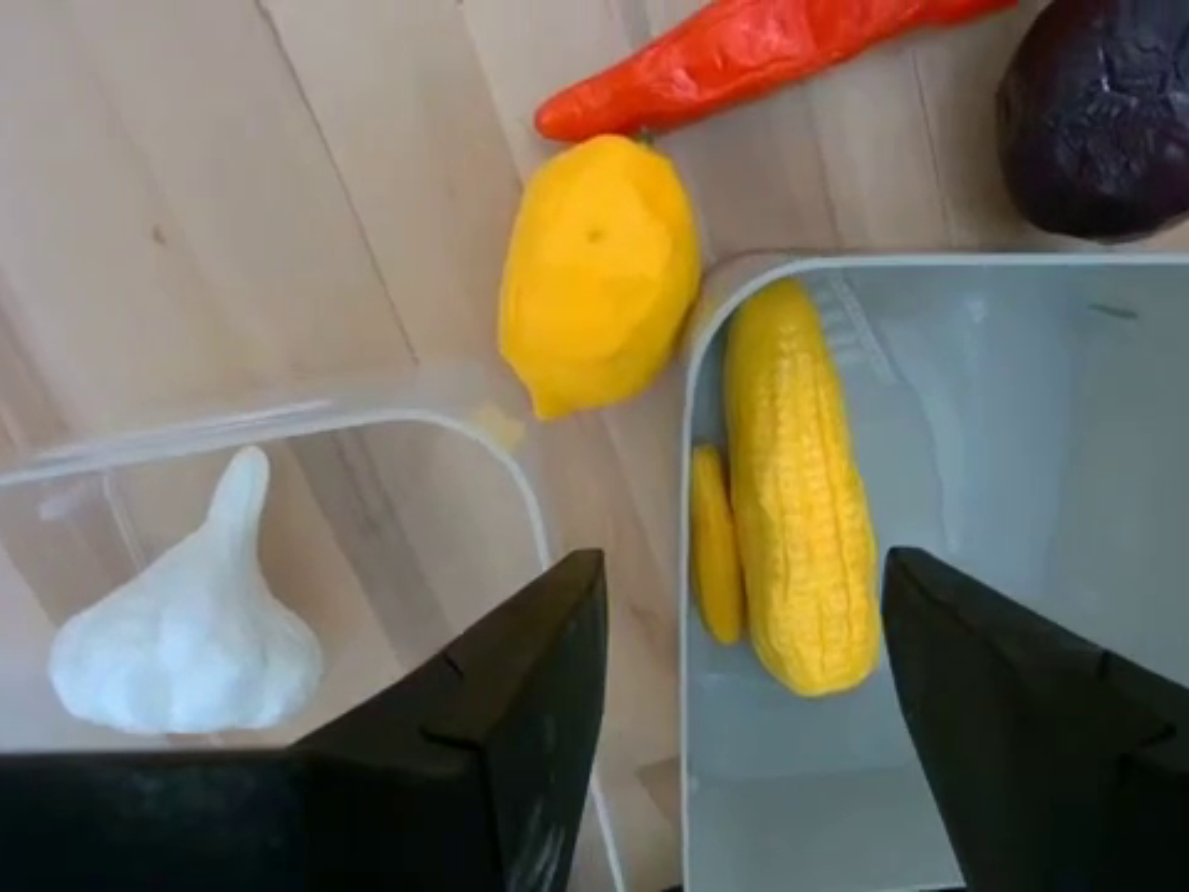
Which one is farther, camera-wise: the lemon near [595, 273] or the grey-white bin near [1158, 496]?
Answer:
That's the grey-white bin.
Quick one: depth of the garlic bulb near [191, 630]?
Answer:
I'd estimate 18.9 cm.
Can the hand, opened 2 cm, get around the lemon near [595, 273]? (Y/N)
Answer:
N
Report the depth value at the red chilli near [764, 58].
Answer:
Maybe 18.4 cm.
